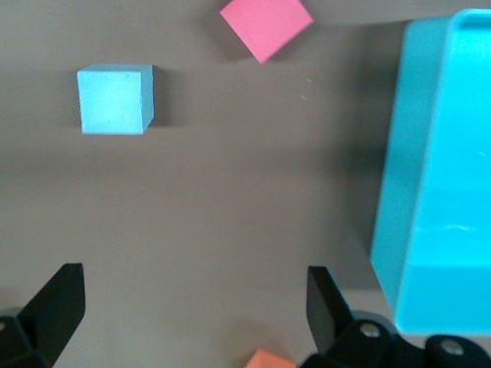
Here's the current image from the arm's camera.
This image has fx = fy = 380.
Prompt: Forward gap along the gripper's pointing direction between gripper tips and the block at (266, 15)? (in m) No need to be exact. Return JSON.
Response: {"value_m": 0.19}

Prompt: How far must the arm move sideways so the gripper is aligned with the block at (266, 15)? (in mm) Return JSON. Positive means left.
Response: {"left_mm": -50}

